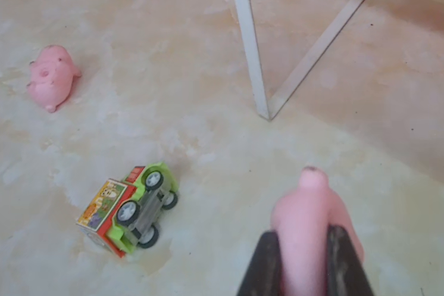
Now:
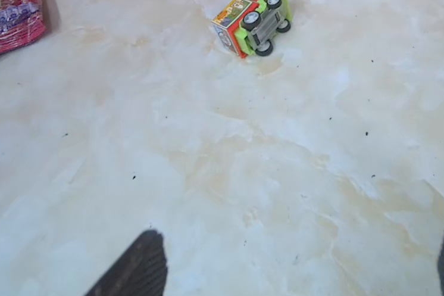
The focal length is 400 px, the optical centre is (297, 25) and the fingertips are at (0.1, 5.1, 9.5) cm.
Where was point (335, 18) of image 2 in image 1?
[227, 177]
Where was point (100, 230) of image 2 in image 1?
out of view
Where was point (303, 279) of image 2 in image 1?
out of view
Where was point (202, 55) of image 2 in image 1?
[68, 263]
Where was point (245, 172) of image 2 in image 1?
out of view
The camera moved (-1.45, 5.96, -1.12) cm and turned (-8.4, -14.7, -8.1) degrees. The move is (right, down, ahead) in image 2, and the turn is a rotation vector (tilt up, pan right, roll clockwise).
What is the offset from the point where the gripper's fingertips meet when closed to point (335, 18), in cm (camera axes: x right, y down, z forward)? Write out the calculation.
Same point in image 1: (227, 177)
Lens distortion: small, but non-square pixels can throw off triangulation
Estimated depth: about 30.8 cm
Right of the camera = (x - centre x) * depth / focal length = (335 - 297) * 30.8 / 400 = 2.9 cm
Down from the camera = (y - centre y) * depth / focal length = (18 - 25) * 30.8 / 400 = -0.5 cm
Offset = (right, down, depth) - fingertips = (2.9, -0.5, 30.8) - (0.1, 5.1, 9.5) = (2.8, -5.6, 21.3) cm
Between the fingers? no
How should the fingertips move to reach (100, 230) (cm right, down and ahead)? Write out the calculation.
Same point in image 1: out of view, so can't triangulate
Estimated depth: about 23.5 cm
Right of the camera: about -11.6 cm
Down from the camera: about 11.3 cm
Offset = (right, down, depth) - fingertips = (-11.6, 11.3, 23.5) - (0.1, 5.1, 9.5) = (-11.7, 6.2, 14.0) cm
Between the fingers? no
